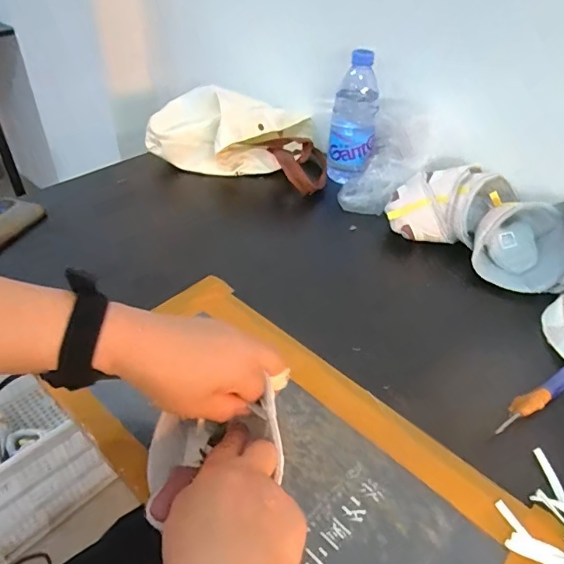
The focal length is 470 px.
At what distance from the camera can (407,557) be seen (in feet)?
1.110

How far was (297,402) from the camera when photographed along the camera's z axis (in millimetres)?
440

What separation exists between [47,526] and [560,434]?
1.075 m

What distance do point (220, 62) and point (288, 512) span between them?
65.37 inches

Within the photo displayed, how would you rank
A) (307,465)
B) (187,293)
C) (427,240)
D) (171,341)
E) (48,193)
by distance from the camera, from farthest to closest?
(48,193) > (427,240) > (187,293) > (307,465) > (171,341)

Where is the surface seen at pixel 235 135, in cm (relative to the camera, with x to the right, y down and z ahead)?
(-7.5, -23.5, 75.9)

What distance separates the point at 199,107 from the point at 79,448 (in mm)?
721

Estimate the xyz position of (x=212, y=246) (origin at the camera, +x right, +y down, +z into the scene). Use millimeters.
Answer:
(-105, -53, 708)

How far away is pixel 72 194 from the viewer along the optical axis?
726 millimetres

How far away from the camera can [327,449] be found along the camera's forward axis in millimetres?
409

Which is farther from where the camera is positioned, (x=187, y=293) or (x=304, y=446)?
(x=187, y=293)

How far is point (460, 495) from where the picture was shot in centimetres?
37.9

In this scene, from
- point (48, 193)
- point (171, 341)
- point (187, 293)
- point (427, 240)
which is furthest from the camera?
point (48, 193)

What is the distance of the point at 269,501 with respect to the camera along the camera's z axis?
301mm

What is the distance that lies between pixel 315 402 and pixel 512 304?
0.292 m

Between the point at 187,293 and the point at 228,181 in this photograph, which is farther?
the point at 228,181

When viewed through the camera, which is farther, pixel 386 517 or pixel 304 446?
pixel 304 446

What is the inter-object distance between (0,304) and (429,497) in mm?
347

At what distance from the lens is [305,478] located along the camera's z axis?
38.5 cm

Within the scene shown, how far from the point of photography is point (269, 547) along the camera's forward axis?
0.272 meters

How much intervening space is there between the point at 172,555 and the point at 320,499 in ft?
0.450

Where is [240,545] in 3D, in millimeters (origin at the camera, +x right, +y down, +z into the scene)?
(-23, 146, 262)

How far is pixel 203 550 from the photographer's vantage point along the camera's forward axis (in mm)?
264
